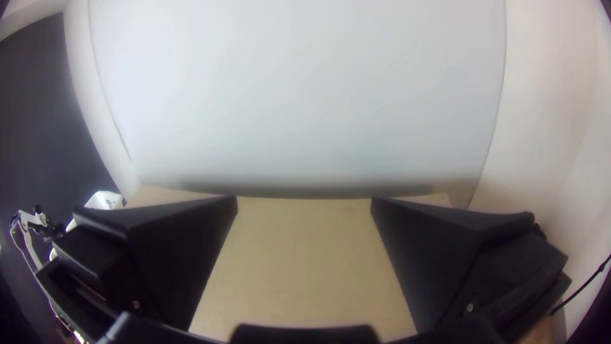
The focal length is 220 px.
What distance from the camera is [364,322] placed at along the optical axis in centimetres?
31.0

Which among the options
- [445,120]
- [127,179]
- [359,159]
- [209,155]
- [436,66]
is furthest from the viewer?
[127,179]

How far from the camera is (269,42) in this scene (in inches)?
23.44

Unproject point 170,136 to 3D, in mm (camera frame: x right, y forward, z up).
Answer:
(-626, 876, 44)

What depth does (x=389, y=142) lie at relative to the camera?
70.5cm

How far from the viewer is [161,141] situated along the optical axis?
906 millimetres

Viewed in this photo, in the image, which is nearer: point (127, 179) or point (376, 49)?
point (376, 49)

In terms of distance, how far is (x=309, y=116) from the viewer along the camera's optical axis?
2.327 feet

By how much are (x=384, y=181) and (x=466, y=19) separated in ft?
2.139

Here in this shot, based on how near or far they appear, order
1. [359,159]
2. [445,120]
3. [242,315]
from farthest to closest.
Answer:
[359,159] > [445,120] > [242,315]

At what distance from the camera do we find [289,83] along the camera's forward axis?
0.659m

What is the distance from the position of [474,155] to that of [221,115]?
3.223 feet

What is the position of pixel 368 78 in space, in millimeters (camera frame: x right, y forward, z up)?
(183, 607, 201)

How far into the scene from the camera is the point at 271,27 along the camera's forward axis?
570 millimetres

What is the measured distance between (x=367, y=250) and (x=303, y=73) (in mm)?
519

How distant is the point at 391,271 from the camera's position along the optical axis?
0.403 meters

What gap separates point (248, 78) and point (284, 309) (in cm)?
65.4

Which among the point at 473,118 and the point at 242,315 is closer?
the point at 242,315

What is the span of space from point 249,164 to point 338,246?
1.686 ft

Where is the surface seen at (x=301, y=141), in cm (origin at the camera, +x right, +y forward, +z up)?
(-1.6, 76.4, 1.8)

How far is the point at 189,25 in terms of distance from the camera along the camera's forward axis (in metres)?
0.595

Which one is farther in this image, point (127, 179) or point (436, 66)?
point (127, 179)

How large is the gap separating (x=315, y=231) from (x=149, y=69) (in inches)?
35.04
